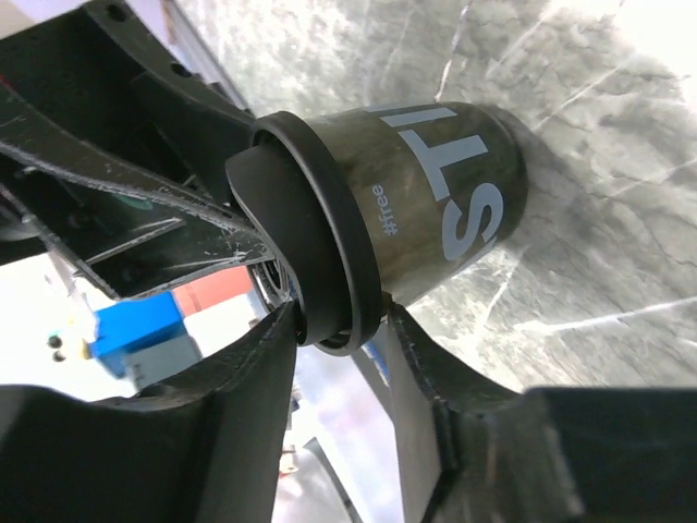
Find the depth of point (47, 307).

92.3 in

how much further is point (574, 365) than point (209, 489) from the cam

4.8 in

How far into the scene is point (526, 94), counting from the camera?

6.3 in

